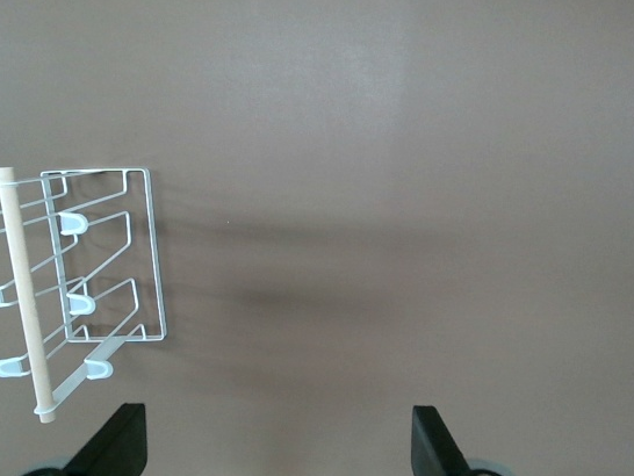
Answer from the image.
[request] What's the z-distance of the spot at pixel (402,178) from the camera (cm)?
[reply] 55.2 centimeters
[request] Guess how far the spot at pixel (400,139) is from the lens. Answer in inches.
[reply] 21.4 inches
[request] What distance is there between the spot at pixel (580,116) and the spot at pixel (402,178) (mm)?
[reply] 220 millimeters
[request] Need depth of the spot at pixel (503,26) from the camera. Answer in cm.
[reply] 51.4 centimeters
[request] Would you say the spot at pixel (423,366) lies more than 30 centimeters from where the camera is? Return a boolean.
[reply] true
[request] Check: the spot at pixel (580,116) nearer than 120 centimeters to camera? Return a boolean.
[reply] true
